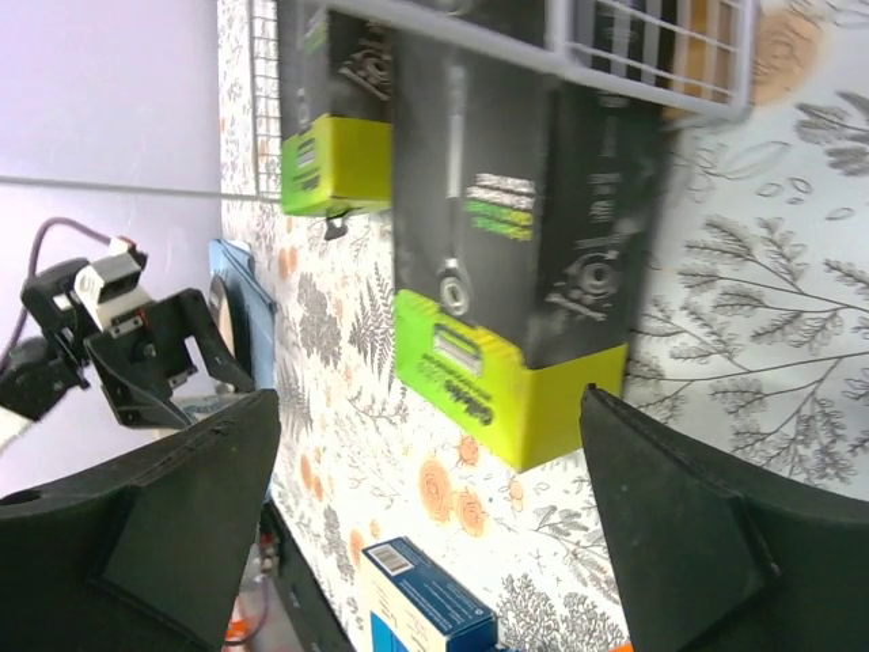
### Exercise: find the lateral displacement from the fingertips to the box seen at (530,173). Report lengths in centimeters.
right 3.0 cm

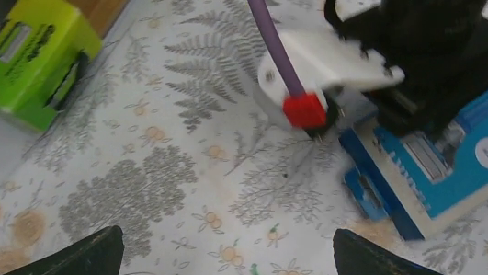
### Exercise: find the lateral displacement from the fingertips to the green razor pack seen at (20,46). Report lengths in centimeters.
left 16.2 cm

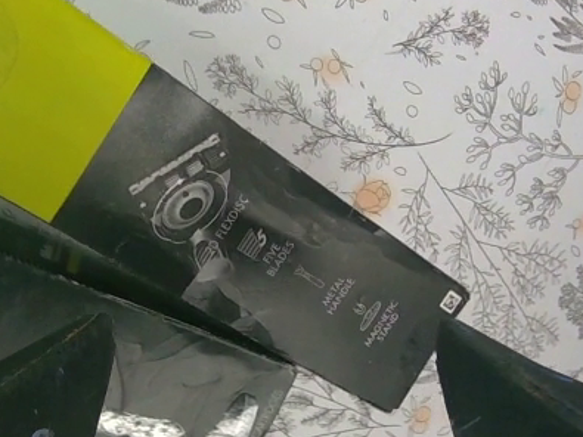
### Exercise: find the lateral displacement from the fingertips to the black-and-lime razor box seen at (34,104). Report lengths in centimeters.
left 6.1 cm

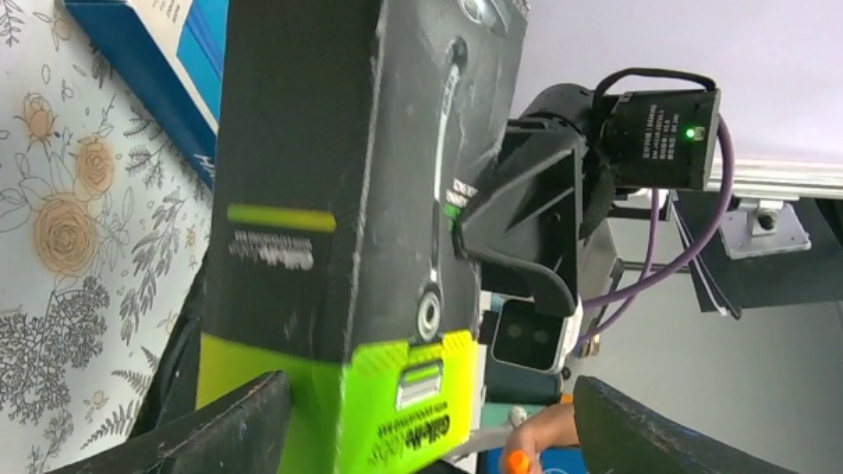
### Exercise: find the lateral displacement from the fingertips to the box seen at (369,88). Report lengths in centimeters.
left 1.6 cm

